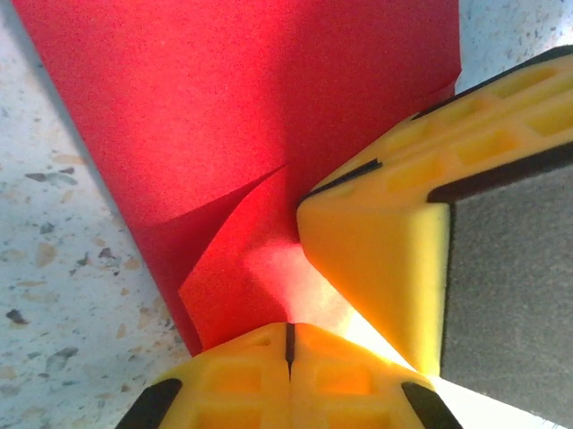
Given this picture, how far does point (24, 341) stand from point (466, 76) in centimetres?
12.5

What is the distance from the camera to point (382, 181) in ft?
0.213

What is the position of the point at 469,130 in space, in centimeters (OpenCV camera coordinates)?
(3.4, -1.6, 6.5)

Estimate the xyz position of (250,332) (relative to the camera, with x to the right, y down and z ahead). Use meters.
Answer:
(-0.009, 0.028, 0.083)

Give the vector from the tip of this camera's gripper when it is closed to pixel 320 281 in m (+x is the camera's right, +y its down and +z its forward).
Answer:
(0.008, -0.016, 0.001)

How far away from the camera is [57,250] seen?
0.200 feet

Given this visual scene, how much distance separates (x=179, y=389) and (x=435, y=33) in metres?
0.101

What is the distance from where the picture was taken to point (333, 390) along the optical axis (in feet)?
0.230

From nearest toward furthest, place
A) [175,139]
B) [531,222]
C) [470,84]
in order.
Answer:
[531,222]
[175,139]
[470,84]

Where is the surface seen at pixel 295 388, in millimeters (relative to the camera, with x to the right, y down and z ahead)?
(1, 31, 61)

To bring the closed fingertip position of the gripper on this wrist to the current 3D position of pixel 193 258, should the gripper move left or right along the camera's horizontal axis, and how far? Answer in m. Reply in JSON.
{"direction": "left", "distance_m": 0.021}

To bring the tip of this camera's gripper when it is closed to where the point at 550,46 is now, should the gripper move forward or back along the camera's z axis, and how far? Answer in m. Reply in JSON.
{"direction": "forward", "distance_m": 0.026}

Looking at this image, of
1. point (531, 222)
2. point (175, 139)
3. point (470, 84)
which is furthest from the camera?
point (470, 84)

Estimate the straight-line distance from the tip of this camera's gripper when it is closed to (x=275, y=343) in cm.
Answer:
1.7

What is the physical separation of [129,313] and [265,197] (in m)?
0.037

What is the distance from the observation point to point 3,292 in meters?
0.059

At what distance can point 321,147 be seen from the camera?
0.082 metres

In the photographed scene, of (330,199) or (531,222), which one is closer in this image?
(531,222)

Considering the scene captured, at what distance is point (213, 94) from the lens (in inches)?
2.61

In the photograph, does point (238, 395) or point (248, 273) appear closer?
point (238, 395)

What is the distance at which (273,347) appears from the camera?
2.98 inches

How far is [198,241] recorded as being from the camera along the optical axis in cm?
7.3

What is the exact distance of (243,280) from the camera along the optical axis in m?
0.081

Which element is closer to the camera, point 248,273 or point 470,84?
point 248,273

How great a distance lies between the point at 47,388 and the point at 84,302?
0.019 meters

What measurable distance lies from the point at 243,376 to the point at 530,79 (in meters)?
0.085

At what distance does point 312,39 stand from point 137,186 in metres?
0.047
